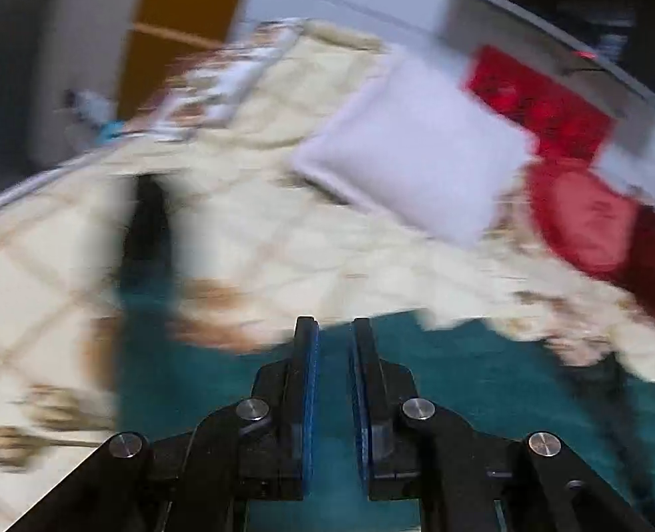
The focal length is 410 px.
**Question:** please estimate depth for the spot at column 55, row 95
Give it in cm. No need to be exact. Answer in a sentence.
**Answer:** The camera is separated from the spot at column 55, row 95 by 109 cm.

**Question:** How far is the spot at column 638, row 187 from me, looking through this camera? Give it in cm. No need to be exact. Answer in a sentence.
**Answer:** The range from the camera to the spot at column 638, row 187 is 103 cm.

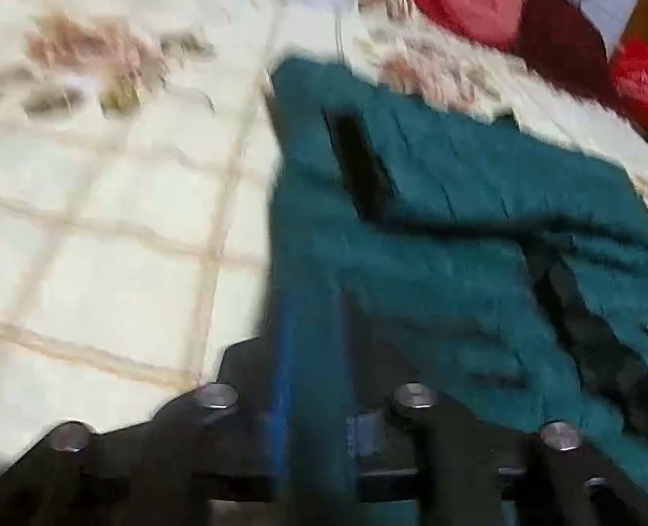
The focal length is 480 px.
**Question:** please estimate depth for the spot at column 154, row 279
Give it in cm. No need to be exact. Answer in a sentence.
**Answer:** The camera is separated from the spot at column 154, row 279 by 30 cm.

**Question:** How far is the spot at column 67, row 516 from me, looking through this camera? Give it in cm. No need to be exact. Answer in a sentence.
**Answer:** The range from the camera to the spot at column 67, row 516 is 6 cm.

